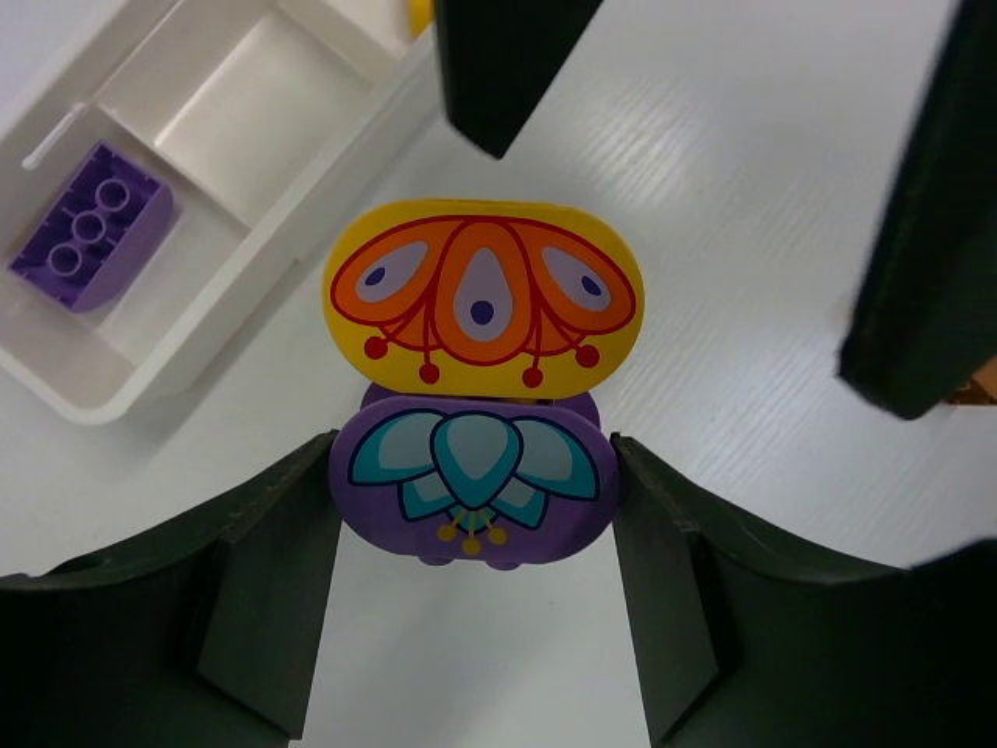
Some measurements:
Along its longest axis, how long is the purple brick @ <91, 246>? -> Approximately 6.3 cm.
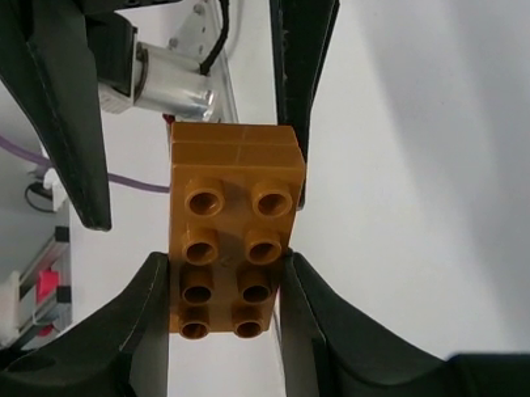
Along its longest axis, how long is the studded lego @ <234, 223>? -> Approximately 6.0 cm.
